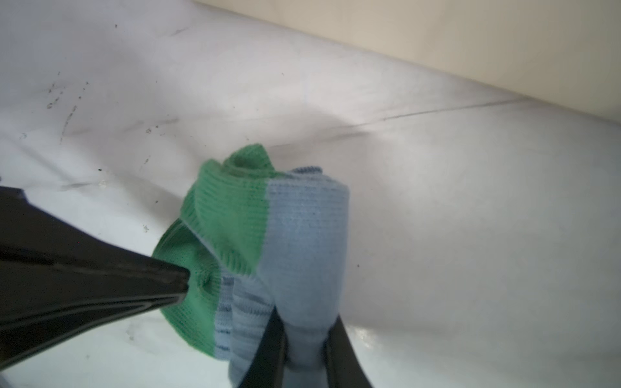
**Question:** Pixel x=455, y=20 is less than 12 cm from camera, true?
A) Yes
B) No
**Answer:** A)

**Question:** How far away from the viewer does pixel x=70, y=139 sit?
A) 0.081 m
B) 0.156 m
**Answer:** B)

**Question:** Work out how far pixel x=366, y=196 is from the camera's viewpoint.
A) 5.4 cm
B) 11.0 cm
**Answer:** B)

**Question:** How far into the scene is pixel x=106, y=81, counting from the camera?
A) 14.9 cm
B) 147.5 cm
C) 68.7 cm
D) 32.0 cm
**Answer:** A)

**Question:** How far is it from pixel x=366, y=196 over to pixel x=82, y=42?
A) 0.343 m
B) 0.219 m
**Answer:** B)

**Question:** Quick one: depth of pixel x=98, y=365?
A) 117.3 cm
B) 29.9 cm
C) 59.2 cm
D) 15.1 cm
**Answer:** D)

